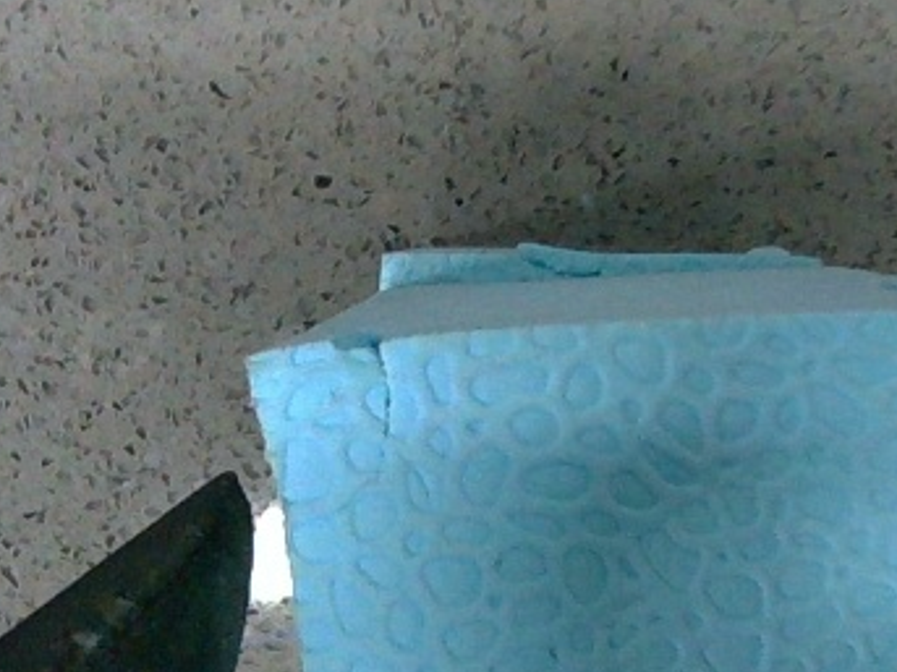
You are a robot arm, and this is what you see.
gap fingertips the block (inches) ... 1.1
